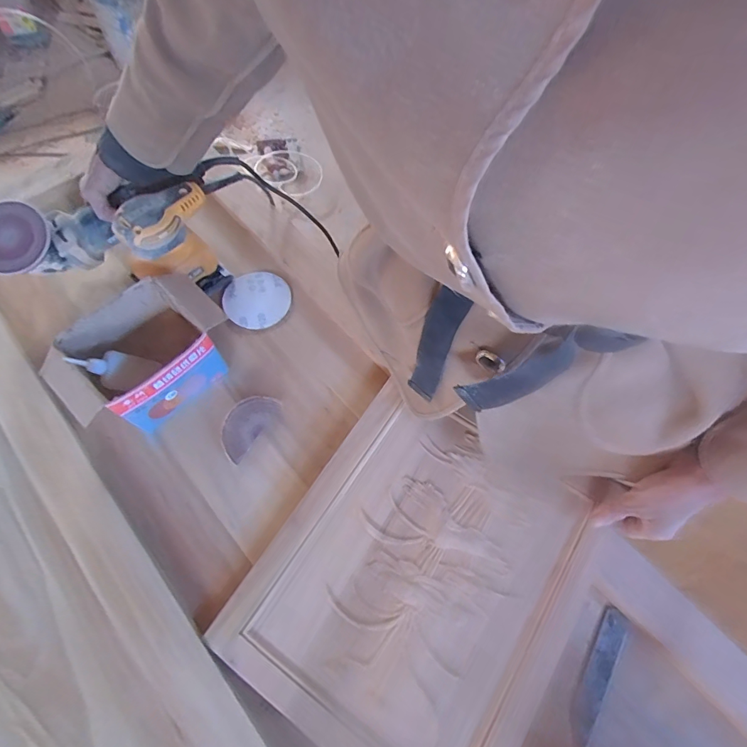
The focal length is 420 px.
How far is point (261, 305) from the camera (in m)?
0.61
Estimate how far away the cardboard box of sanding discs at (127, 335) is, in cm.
51.1
